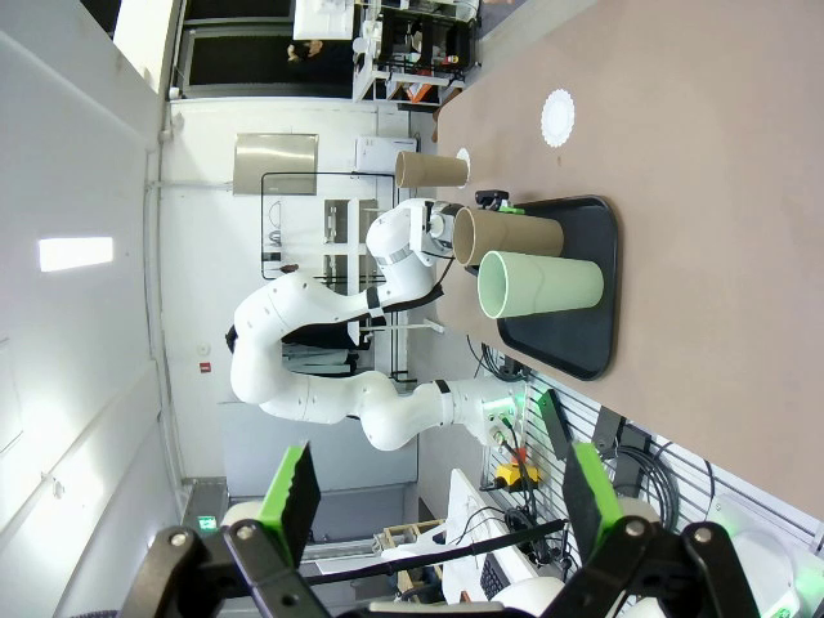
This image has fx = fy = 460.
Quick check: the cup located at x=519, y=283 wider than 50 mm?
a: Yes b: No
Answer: a: Yes
